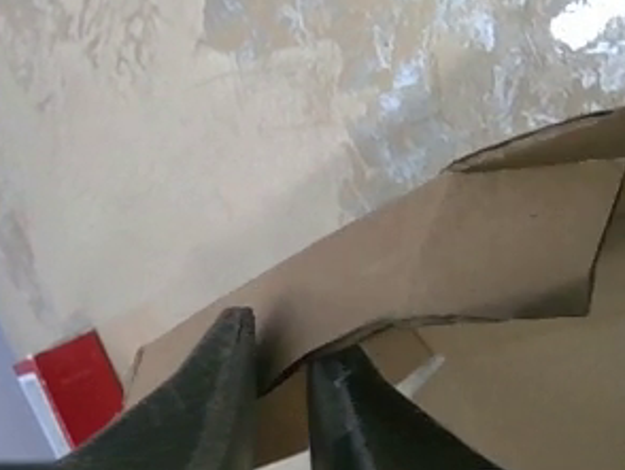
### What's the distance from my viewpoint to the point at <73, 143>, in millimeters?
Depth: 423mm.

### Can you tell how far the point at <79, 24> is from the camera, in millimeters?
About 368mm.

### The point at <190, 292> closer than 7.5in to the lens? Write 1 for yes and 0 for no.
0

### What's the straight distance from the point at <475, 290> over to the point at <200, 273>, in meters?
That's roughly 0.260m.

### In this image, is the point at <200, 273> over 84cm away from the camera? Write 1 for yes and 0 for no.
0

